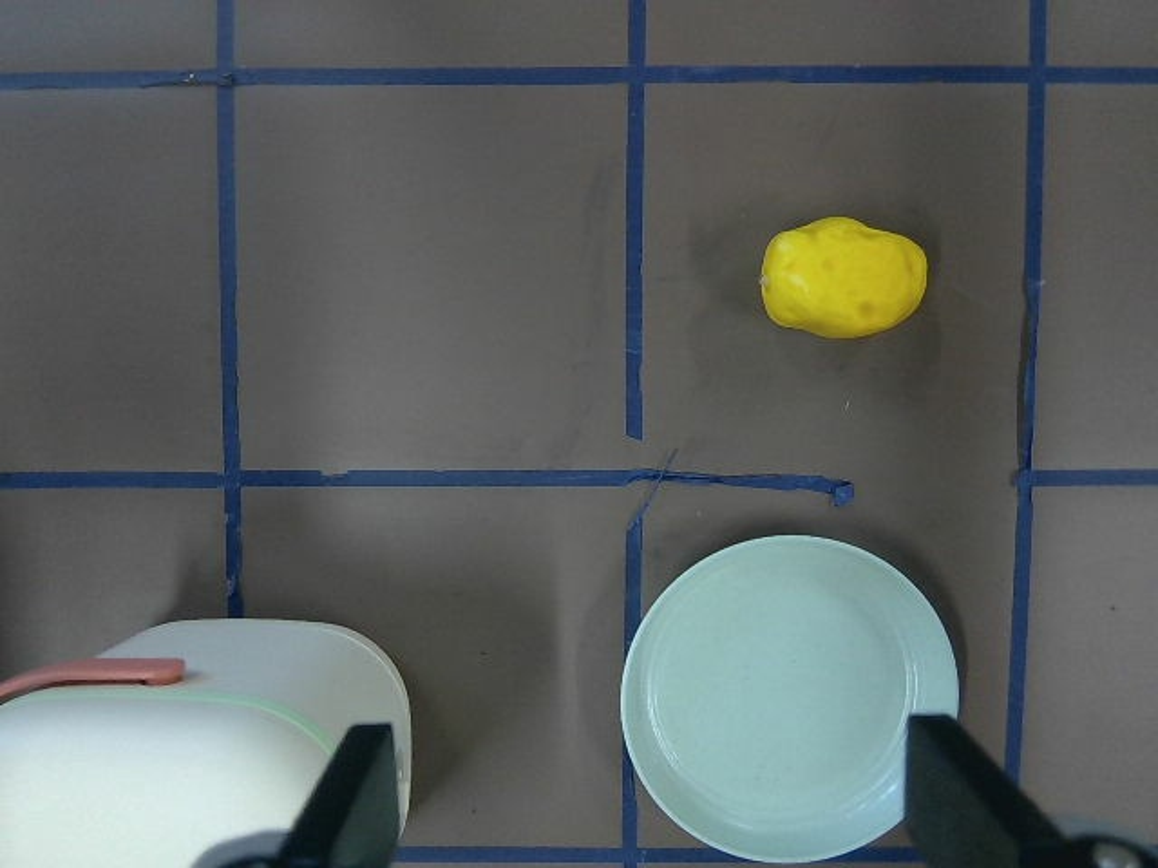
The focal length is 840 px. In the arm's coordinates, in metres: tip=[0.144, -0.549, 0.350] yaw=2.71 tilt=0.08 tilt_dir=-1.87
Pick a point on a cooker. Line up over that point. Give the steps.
Cooker: pixel (201, 742)
Going straight down, the gripper lands at: (611, 521)
Gap right in the image ≈ -0.175 m
Gap up in the image ≈ -0.071 m
Image right, in the arm's axes = (cos(yaw), sin(yaw)) = (cos(2.71), sin(2.71)) = (-0.908, 0.418)
Image up, in the arm's axes = (-sin(yaw), cos(yaw)) = (-0.418, -0.908)
Move = gap right * image right + gap up * image up = -0.175 * (-0.908, 0.418) + (-0.071) * (-0.418, -0.908) = (0.189, -0.009) m
New position = tip + move = (0.144, -0.549) + (0.189, -0.009) = (0.333, -0.558) m
Distance to move = sqrt(0.189^2 + (-0.009)^2) = 0.189 m
Lined up before the move (within 0.02 m)? 0.189 >= 0.02, so no
